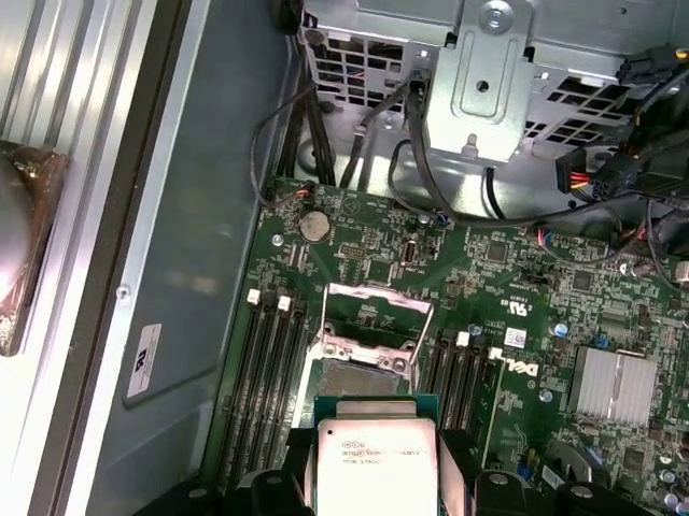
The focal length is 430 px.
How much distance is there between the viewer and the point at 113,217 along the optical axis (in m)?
0.145

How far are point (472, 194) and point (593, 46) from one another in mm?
114

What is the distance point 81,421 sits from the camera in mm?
140

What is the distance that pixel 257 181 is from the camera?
0.281 metres

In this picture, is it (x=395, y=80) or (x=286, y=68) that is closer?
(x=395, y=80)

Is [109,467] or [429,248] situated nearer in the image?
[109,467]

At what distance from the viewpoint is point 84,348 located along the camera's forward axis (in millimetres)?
142

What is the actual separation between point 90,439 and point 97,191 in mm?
244

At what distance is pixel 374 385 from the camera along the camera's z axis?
0.913ft

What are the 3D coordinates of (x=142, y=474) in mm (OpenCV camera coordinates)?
(-99, 104, 207)

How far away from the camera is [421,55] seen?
22.4 cm

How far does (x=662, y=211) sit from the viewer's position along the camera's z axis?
0.885 ft

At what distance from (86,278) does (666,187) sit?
273mm

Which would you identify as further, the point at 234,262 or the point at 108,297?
the point at 234,262

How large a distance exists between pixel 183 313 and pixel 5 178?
209mm

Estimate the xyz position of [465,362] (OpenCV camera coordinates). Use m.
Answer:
(0.078, 0.064, 0.274)

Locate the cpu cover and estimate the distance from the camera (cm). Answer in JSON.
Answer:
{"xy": [373, 344], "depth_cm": 28.2}

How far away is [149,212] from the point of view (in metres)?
0.146
